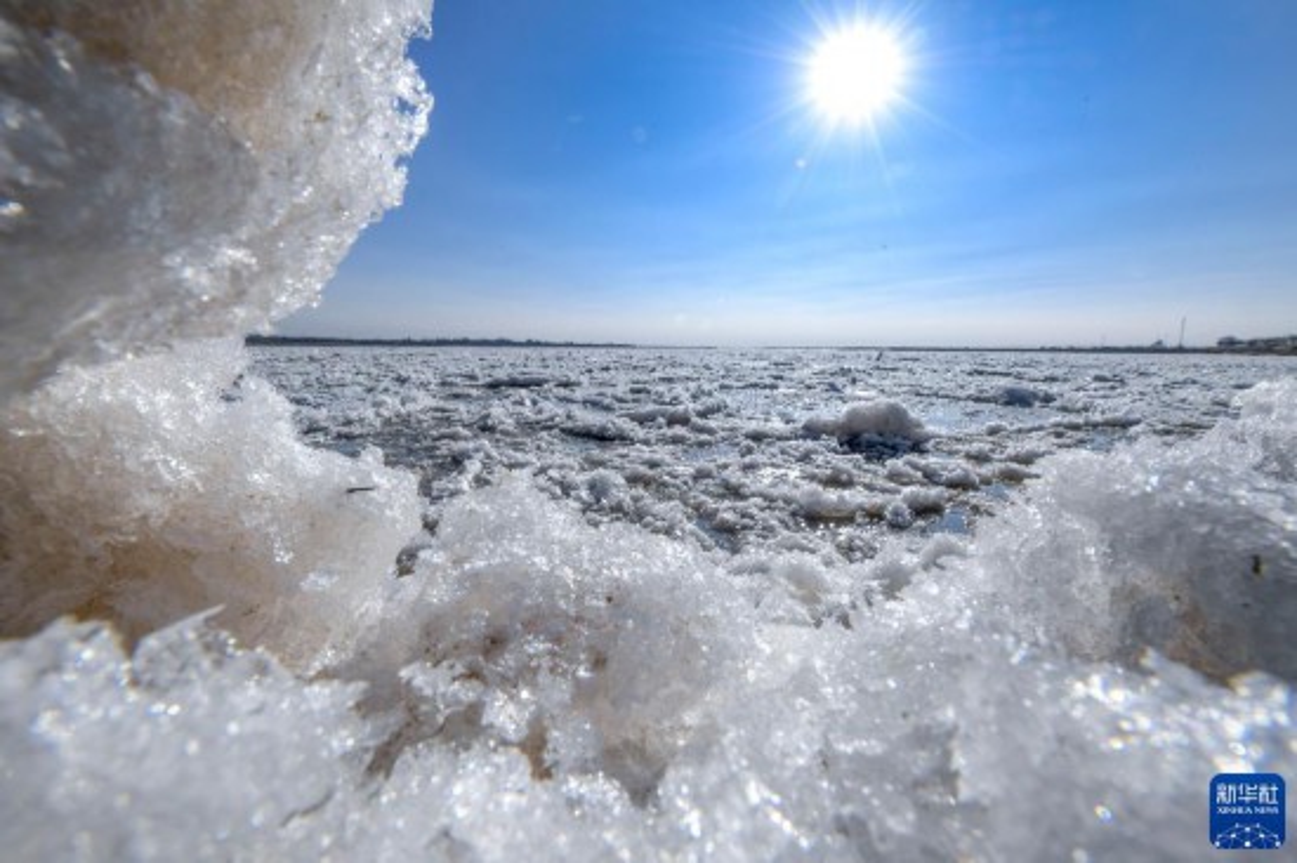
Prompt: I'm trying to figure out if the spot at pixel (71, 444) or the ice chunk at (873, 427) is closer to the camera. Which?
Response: the spot at pixel (71, 444)

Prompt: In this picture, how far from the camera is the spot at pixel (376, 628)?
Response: 1.33 metres

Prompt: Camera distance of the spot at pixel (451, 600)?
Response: 1.36 metres

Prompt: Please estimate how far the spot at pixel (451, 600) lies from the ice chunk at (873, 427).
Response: 3.16 metres

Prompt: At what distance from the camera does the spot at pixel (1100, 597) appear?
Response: 1.30 metres

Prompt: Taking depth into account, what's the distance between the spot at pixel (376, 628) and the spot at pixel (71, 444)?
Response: 0.59 metres

